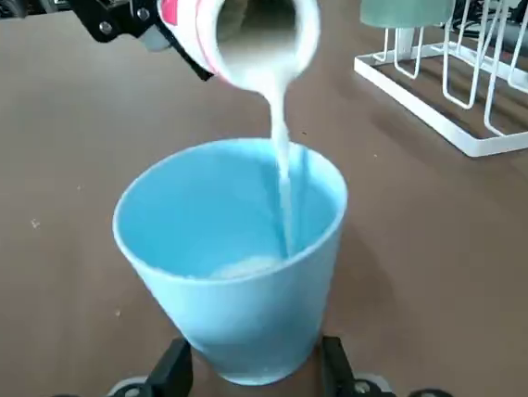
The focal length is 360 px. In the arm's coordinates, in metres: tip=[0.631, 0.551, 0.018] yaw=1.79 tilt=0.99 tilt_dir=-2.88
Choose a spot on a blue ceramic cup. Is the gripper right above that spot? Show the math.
Blue ceramic cup: pixel (232, 269)
Where the gripper would land: (261, 362)
Offset right in the picture ≈ -0.013 m
Offset up in the picture ≈ 0.037 m
Picture right, in the arm's axes = (cos(yaw), sin(yaw)) = (cos(1.79), sin(1.79)) = (-0.217, 0.976)
Picture up, in the arm's axes = (-sin(yaw), cos(yaw)) = (-0.976, -0.217)
Move = offset right × picture right + offset up × picture up = -0.013 × (-0.217, 0.976) + 0.037 × (-0.976, -0.217) = (-0.033, -0.021) m
Goal = tip + move = (0.631, 0.551) + (-0.033, -0.021) = (0.598, 0.530) m
Length of the move = √((-0.033)² + (-0.021)²) = 0.039 m
Lined up (within 0.02 m)? 0.039 ≥ 0.02, so no
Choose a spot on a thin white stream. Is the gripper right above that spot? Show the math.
Thin white stream: pixel (279, 158)
Where the gripper would land: (261, 362)
Offset right in the picture ≈ 0.014 m
Offset up in the picture ≈ 0.033 m
Picture right, in the arm's axes = (cos(yaw), sin(yaw)) = (cos(1.79), sin(1.79)) = (-0.217, 0.976)
Picture up, in the arm's axes = (-sin(yaw), cos(yaw)) = (-0.976, -0.217)
Move = offset right × picture right + offset up × picture up = 0.014 × (-0.217, 0.976) + 0.033 × (-0.976, -0.217) = (-0.035, 0.007) m
Goal = tip + move = (0.631, 0.551) + (-0.035, 0.007) = (0.596, 0.558) m
Length of the move = √((-0.035)² + 0.007²) = 0.036 m
Lined up (within 0.02 m)? 0.036 ≥ 0.02, so no
